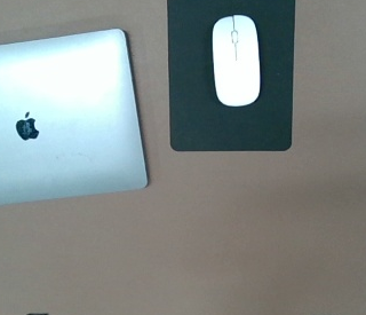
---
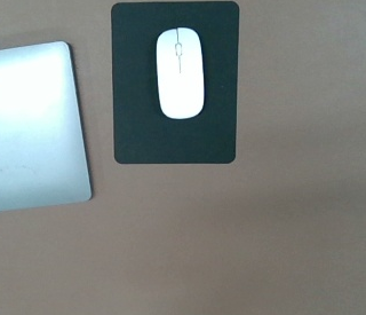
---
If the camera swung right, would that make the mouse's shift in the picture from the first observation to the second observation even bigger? yes
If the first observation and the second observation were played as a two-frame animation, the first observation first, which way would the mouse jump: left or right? left
